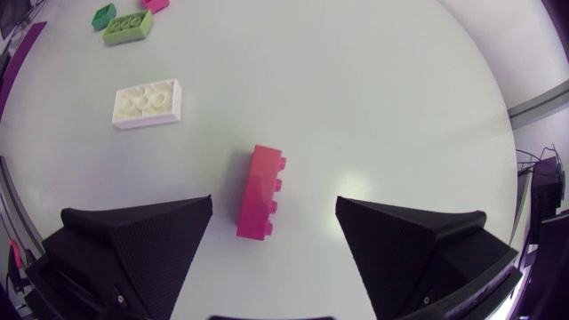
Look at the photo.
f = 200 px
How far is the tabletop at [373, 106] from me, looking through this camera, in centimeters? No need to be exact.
19 cm.
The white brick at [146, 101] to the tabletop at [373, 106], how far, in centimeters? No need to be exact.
22 cm.
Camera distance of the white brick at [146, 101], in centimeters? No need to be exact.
14 cm.
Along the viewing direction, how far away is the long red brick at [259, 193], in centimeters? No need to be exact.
13 cm.
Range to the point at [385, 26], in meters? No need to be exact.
0.23 m.
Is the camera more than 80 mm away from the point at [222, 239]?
Yes.
